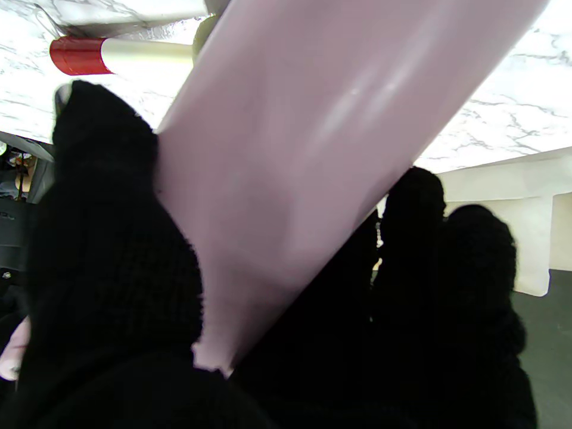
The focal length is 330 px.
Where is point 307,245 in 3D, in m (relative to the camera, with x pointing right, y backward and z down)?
(0.007, -0.099, 0.010)

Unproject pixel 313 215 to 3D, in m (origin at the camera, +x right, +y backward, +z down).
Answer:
(0.008, -0.096, 0.001)

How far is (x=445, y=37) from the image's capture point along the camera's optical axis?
3.15 inches

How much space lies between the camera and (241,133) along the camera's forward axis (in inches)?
3.48

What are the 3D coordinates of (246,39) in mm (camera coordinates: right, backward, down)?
(-10, -86, -44)

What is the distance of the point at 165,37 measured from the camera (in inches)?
11.89

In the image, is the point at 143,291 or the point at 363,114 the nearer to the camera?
the point at 143,291

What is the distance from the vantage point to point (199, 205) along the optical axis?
9.2cm

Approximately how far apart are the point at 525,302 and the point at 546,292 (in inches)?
1.21

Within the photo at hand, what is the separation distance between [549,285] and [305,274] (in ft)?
1.611

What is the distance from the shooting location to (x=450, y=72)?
0.280 ft

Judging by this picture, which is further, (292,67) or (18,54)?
(18,54)

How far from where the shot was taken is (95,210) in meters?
0.062

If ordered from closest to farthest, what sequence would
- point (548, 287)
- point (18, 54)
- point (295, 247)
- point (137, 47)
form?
1. point (295, 247)
2. point (137, 47)
3. point (18, 54)
4. point (548, 287)

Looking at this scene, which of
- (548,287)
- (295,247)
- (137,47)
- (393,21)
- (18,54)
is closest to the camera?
(393,21)

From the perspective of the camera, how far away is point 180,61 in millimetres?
292

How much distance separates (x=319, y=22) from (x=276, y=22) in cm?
1.1

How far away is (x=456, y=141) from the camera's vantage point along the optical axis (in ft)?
1.234

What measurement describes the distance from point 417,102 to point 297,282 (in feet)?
0.211

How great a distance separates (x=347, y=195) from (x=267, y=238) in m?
0.027

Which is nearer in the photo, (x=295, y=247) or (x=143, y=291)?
(x=143, y=291)

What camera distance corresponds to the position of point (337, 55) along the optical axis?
0.267 feet
